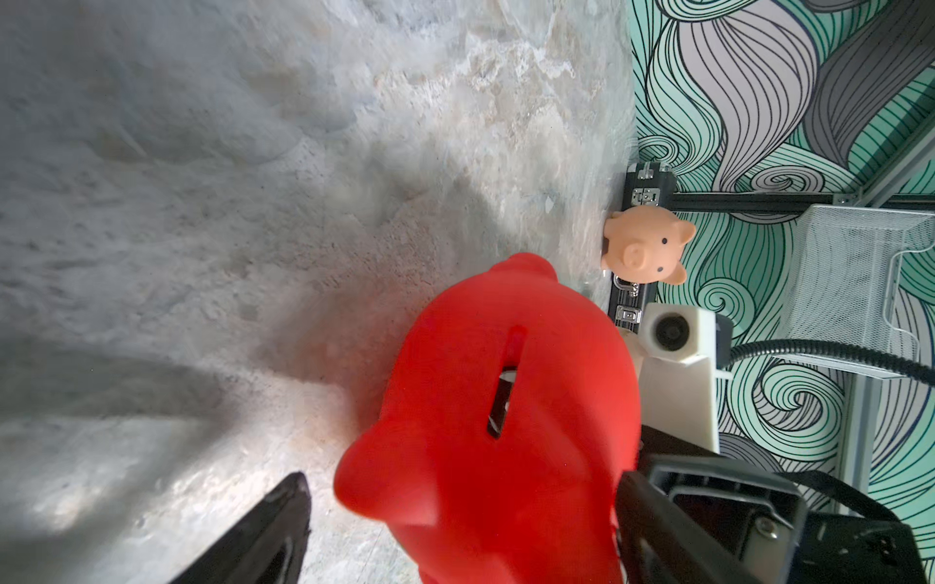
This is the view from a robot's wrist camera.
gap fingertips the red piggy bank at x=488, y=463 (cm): 1.2
